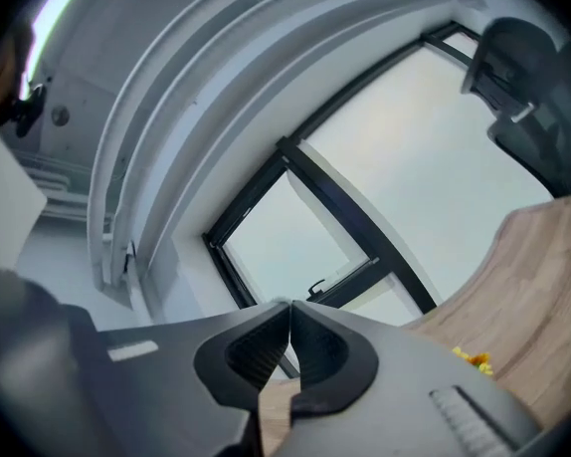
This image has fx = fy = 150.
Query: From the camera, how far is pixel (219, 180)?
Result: 82.0 cm.
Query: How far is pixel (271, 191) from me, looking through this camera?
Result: 94.1 cm.
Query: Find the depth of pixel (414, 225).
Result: 60.5 cm.
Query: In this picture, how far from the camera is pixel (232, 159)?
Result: 75.7 cm.
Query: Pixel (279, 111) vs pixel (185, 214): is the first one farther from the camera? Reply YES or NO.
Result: NO.
